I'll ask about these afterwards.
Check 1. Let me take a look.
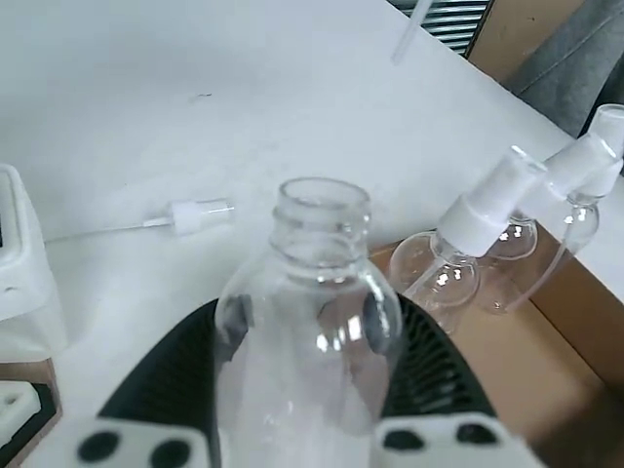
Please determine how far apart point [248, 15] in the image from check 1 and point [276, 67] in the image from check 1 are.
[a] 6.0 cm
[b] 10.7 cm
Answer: [b]
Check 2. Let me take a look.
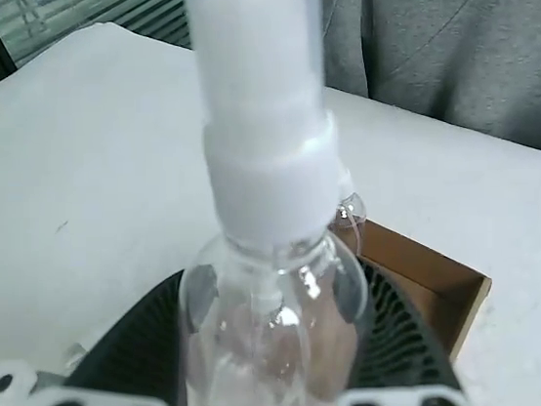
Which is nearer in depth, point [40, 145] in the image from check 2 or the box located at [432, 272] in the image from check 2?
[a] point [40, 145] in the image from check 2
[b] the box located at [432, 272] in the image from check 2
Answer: [b]
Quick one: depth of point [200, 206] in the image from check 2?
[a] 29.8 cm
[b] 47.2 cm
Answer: [b]
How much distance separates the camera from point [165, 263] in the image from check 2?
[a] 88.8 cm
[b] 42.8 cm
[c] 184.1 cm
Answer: [b]
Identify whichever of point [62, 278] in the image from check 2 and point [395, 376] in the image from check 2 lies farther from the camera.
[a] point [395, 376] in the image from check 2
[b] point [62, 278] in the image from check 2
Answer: [b]
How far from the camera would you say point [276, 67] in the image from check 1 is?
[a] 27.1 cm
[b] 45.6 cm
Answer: [b]
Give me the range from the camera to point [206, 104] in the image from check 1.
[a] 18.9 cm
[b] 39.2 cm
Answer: [b]
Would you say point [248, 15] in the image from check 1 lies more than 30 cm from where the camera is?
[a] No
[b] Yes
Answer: [b]
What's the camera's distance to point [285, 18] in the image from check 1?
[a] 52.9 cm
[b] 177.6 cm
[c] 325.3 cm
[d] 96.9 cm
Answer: [a]
